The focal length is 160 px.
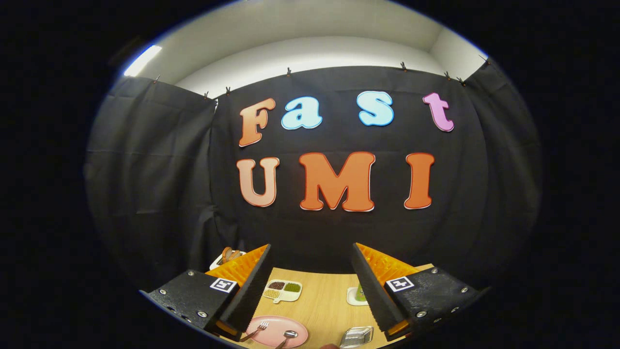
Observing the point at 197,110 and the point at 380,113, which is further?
the point at 197,110

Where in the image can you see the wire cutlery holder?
(357, 335)

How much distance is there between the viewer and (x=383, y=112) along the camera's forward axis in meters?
0.66

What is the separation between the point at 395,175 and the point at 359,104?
1.426 feet

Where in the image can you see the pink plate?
(271,336)

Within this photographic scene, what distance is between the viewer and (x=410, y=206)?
0.65m

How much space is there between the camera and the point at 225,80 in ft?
3.22

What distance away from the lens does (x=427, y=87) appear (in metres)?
0.56

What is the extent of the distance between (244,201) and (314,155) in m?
0.55

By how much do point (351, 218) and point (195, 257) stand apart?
1.06 metres

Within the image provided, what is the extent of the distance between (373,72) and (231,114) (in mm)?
967

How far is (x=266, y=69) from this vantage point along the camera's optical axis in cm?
88.2

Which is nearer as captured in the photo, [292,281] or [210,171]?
[292,281]

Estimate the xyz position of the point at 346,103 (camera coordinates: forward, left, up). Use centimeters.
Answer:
(70.6, -16.1, 45.0)

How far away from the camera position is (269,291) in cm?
48.2

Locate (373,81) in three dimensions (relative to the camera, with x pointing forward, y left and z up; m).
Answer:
(0.657, -0.323, 0.619)

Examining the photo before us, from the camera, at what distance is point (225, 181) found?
95.0 cm

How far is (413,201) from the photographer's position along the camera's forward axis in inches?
25.29
